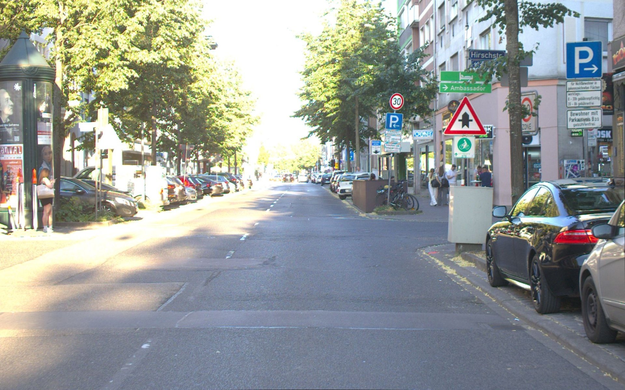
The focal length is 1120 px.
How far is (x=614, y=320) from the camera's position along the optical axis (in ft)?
31.4

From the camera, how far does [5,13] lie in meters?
34.2

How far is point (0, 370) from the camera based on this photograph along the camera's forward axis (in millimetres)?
8850

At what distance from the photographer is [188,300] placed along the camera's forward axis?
44.1ft

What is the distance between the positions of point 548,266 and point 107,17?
78.8 ft

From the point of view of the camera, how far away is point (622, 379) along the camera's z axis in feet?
28.0

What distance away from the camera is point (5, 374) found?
857 cm

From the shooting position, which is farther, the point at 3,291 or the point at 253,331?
the point at 3,291

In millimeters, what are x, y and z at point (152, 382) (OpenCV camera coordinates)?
(-1167, 1404, 8215)

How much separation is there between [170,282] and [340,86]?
51414 mm

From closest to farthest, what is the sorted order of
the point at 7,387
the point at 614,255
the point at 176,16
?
the point at 7,387, the point at 614,255, the point at 176,16

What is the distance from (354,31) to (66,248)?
48584 mm

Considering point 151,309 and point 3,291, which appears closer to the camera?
point 151,309

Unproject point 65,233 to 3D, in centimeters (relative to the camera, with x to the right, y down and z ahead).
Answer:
(-626, 107, 2849)

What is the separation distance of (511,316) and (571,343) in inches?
95.8

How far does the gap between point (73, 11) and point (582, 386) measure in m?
27.8

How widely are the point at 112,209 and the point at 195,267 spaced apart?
16.3 m

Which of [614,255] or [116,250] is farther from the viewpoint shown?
[116,250]

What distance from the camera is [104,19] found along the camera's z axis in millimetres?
33750

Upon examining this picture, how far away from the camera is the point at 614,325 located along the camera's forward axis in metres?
9.55

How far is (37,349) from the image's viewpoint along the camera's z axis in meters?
9.88

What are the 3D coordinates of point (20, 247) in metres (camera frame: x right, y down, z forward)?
(-6.06, 1.17, 23.30)

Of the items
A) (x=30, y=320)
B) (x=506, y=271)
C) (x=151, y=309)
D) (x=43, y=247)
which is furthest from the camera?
(x=43, y=247)
